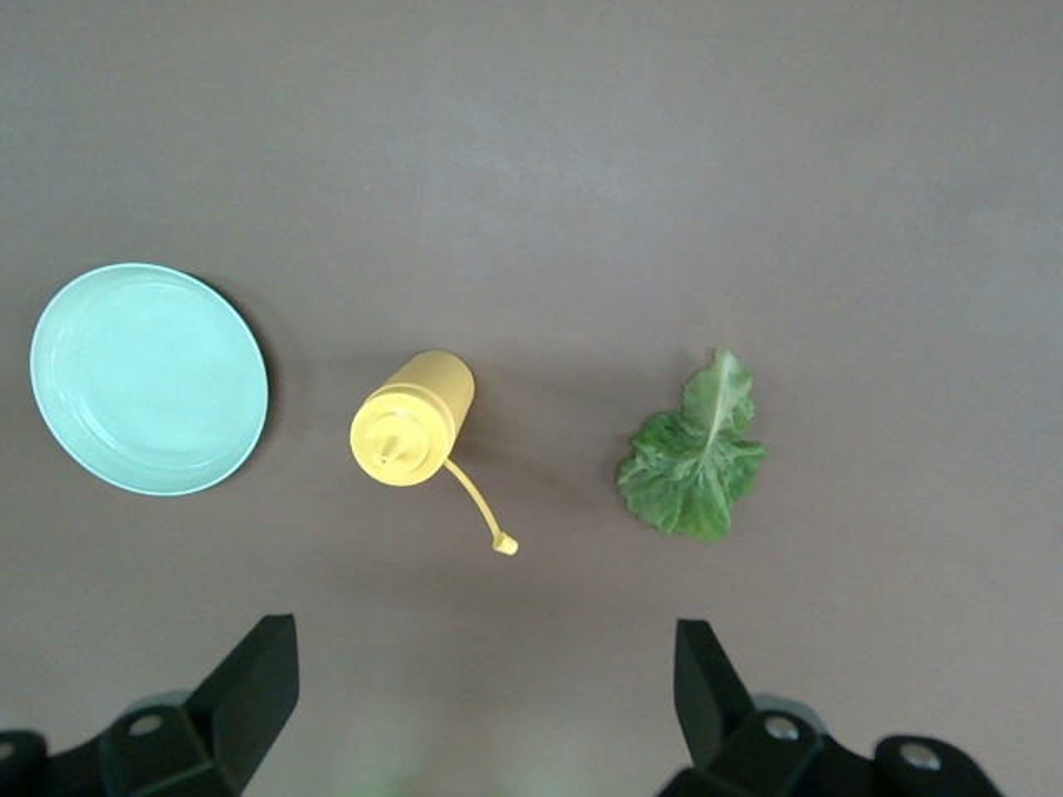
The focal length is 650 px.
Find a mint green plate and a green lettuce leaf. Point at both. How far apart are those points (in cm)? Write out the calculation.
Mint green plate: at (145, 364), depth ≈ 55.0 cm
Green lettuce leaf: at (691, 465), depth ≈ 55.4 cm
Gap across the image ≈ 47.9 cm
Depth gap = 55.4 - 55.0 = 0.4 cm
Straight-line distance = sqrt(gap across the image^2 + depth gap^2) = sqrt(47.9^2 + 0.4^2) = 47.9 cm
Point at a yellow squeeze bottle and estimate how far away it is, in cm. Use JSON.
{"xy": [407, 424], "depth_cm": 39.0}
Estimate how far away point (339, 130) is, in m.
0.512
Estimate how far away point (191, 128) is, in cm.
51.3
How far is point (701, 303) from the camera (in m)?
0.541
